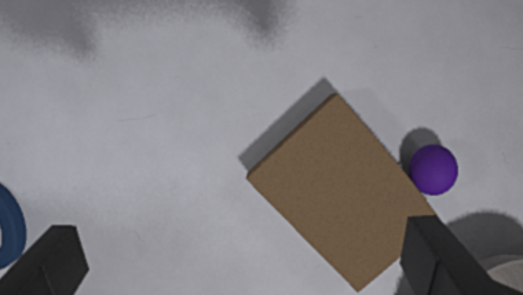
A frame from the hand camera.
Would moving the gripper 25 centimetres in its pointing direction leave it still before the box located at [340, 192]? No
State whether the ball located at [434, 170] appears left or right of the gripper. Right
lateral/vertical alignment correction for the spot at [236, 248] Left by 1.4 centimetres, down by 10.9 centimetres
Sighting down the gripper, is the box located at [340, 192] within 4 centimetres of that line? No
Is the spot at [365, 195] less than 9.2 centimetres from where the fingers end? No
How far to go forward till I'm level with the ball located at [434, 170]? 13.6 centimetres
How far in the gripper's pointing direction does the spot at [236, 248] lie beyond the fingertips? 16.1 centimetres
